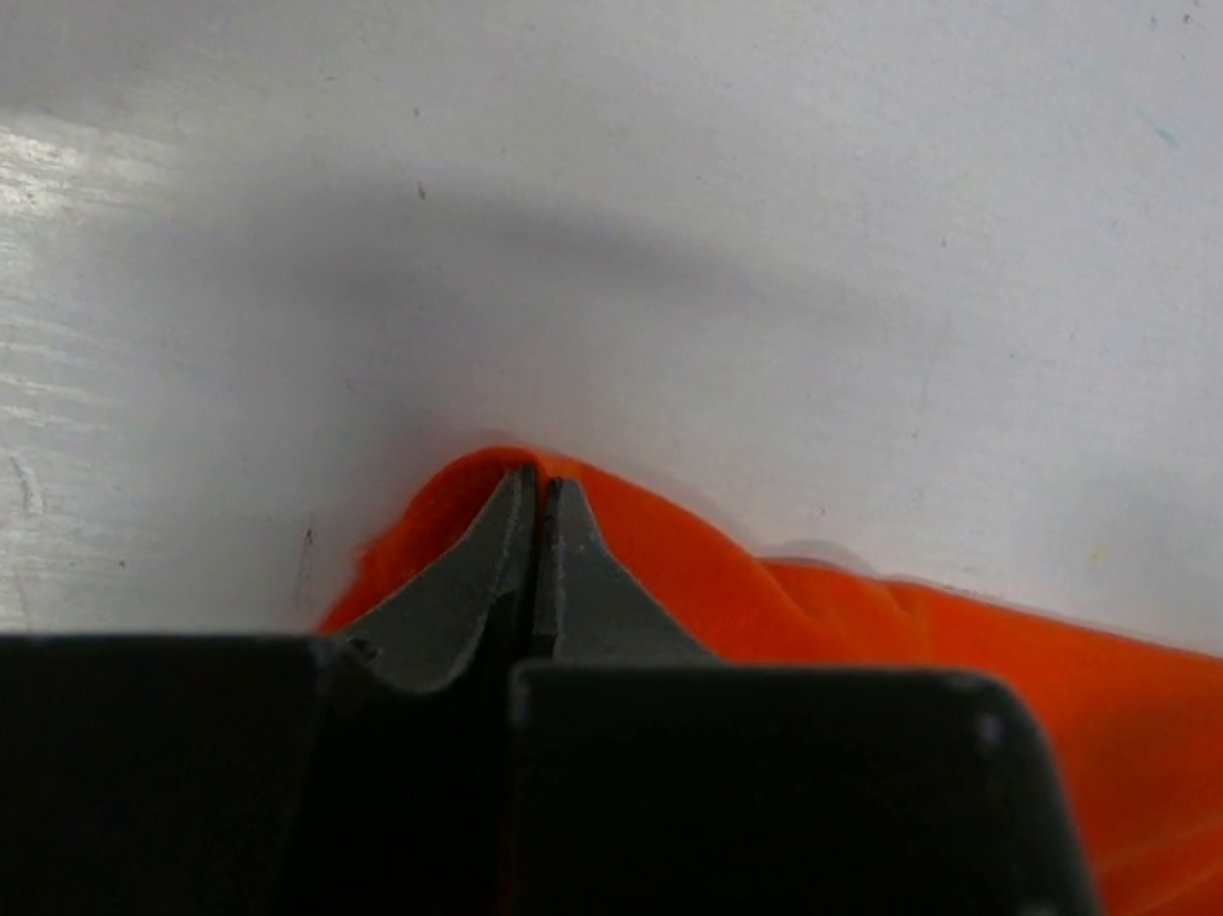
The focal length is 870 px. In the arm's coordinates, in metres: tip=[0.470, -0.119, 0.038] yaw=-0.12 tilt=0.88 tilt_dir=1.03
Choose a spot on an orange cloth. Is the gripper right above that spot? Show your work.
Orange cloth: at (1171, 740)
Where the gripper would land: (501, 471)
Gap right in the picture ≈ 0.227 m
Gap up in the picture ≈ -0.106 m
Picture right, in the arm's axes = (cos(yaw), sin(yaw)) = (cos(-0.12), sin(-0.12)) = (0.993, -0.120)
Picture up, in the arm's axes = (-sin(yaw), cos(yaw)) = (0.120, 0.993)
Move = gap right × picture right + gap up × picture up = 0.227 × (0.993, -0.120) + (-0.106) × (0.120, 0.993) = (0.213, -0.132) m
New position = tip + move = (0.470, -0.119) + (0.213, -0.132) = (0.683, -0.251) m
Length of the move = √(0.213² + (-0.132)²) = 0.251 m
Lined up (within 0.02 m)? 0.251 ≥ 0.02, so no
